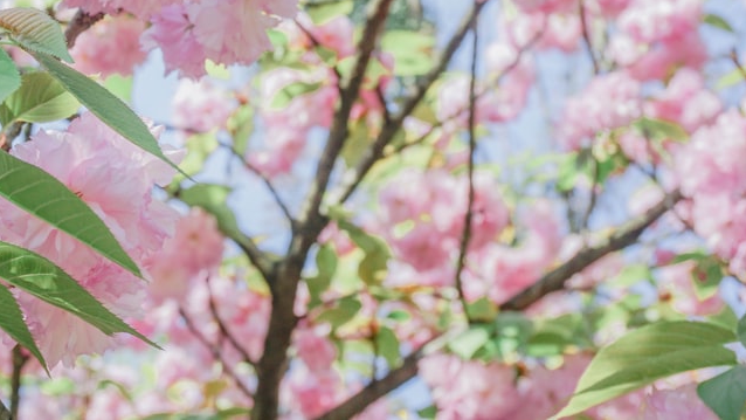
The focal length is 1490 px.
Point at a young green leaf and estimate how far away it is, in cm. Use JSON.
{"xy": [38, 280], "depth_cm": 50.0}
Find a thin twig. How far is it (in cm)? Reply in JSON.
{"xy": [469, 170], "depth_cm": 99.1}
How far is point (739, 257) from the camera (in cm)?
106.4
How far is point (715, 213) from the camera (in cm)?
109.8
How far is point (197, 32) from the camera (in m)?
0.653
